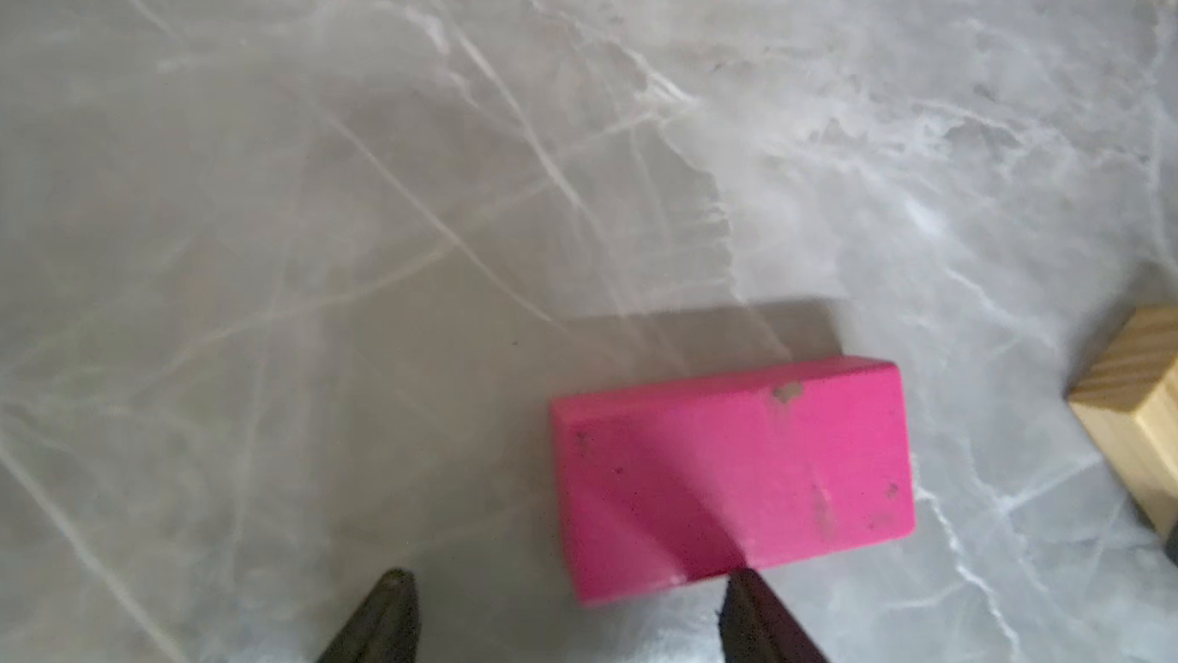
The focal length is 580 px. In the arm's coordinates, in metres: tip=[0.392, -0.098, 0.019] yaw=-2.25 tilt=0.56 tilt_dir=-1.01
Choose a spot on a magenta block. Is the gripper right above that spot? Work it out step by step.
Magenta block: pixel (730, 476)
Going straight down, the gripper lands at: (561, 584)
Gap right in the image ~ 0.025 m
Gap up in the image ~ 0.020 m
Image right, in the arm's axes = (cos(yaw), sin(yaw)) = (cos(-2.25), sin(-2.25)) = (-0.628, -0.778)
Image up, in the arm's axes = (-sin(yaw), cos(yaw)) = (0.778, -0.628)
Move = gap right * image right + gap up * image up = 0.025 * (-0.628, -0.778) + 0.020 * (0.778, -0.628) = (0.000, -0.032) m
Target = tip + move = (0.392, -0.098) + (0.000, -0.032) = (0.392, -0.130) m
Length of the move = sqrt(0.000**2 + (-0.032)**2) = 0.032 m
Lined up (within 0.02 m)? 0.032 >= 0.02, so no
